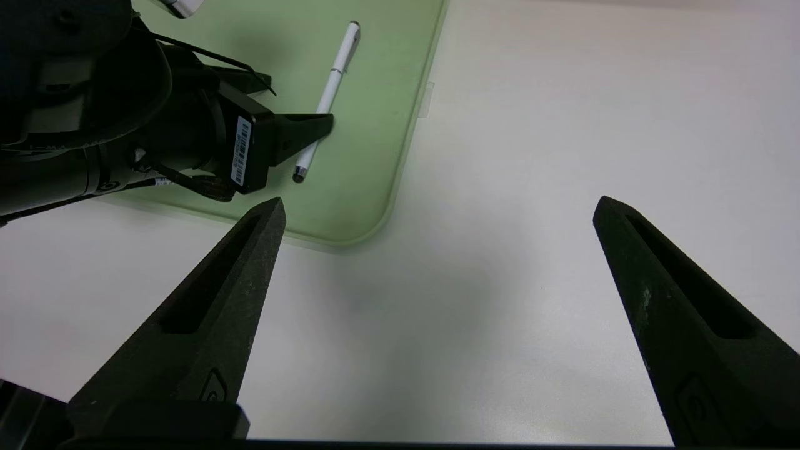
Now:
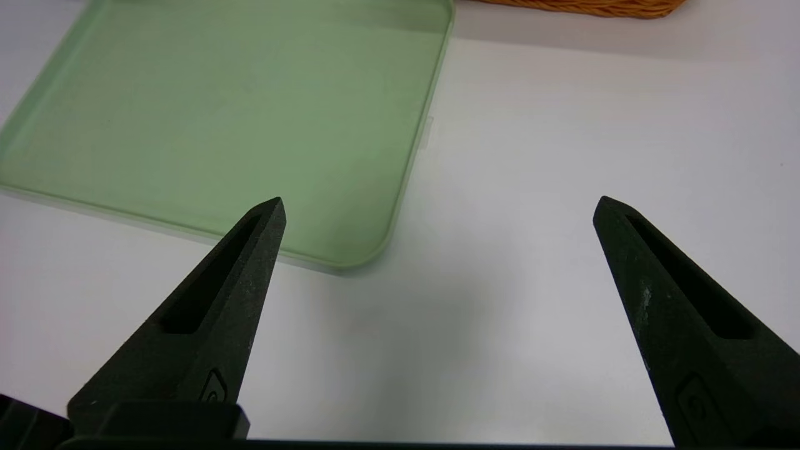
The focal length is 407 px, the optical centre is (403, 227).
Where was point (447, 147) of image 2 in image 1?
[448, 114]
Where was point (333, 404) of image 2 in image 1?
[335, 385]
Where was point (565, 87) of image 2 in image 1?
[577, 44]
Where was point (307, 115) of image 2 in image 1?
[300, 85]
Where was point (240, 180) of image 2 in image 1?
hidden
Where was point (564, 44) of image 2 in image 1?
out of view
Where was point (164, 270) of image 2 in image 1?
[159, 252]
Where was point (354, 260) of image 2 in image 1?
[352, 237]
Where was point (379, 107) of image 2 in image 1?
[375, 74]
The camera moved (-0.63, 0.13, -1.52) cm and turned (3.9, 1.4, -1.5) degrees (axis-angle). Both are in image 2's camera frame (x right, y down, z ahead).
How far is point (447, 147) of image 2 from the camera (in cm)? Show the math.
Same point in image 1: (448, 114)
Lens distortion: small
Corrected for the turn = (448, 114) rotated by (-3.9, -1.4, 1.5) degrees = (440, 145)
Parallax in x = 440 − 447 = -7 px, too small to triangulate
Depth ≈ 31.6 cm
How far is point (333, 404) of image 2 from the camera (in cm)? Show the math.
Same point in image 1: (335, 385)
Lens distortion: small
Corrected for the turn = (335, 385) rotated by (-3.9, -1.4, 1.5) degrees = (318, 417)
Parallax in x = 318 − 333 = -15 px
Pixels from centre = 318 − 403 = -85 px
Depth = (focal length × move right − pixels from centre × move ahead) / parallax = (407 × (-0.63) − (-85) × (-1.52)) / (-15) = (-256.41 − 129.2) / (-15) = -385.61 / (-15) = 25.7 cm
